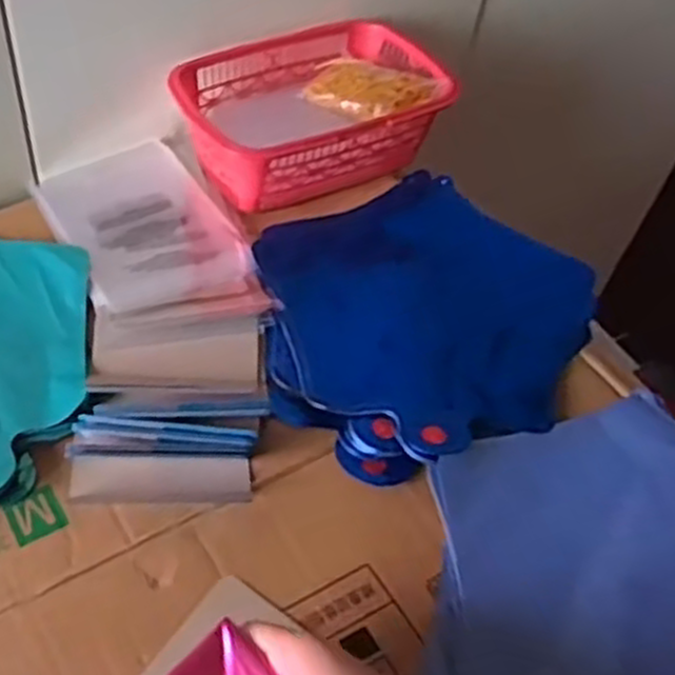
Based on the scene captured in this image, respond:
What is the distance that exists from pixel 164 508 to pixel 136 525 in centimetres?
2.1

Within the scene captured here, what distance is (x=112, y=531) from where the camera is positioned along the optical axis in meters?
0.500

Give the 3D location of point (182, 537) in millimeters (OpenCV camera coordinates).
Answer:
(-96, 123, 504)

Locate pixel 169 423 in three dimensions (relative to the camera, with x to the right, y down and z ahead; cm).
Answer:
(-11.0, 5.5, 52.7)

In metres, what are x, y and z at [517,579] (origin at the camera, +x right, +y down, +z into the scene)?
(0.100, 0.143, 0.520)

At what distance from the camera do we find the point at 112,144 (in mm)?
783

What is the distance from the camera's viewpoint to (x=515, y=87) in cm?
145.1

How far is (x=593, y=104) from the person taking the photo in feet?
4.676

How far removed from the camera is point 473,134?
59.79 inches

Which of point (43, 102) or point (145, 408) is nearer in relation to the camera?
point (145, 408)

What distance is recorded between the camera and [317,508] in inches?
21.14

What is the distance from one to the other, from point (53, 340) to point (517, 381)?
1.061 feet

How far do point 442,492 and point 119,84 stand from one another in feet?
1.588

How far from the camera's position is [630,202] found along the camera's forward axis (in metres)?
1.511

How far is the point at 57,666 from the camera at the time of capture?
1.460ft

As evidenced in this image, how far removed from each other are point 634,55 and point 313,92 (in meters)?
0.781

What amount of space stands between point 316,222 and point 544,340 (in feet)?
0.621

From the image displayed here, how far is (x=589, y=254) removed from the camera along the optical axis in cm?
158.4

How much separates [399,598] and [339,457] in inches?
3.86
